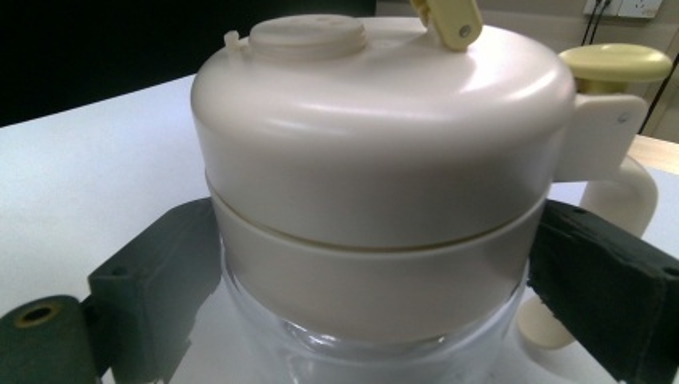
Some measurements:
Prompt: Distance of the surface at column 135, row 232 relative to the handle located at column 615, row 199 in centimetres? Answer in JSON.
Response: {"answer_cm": 22}

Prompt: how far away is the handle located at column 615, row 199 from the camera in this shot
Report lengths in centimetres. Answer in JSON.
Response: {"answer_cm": 8}

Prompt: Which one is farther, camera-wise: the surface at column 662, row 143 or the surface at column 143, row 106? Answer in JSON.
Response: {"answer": "surface at column 143, row 106"}

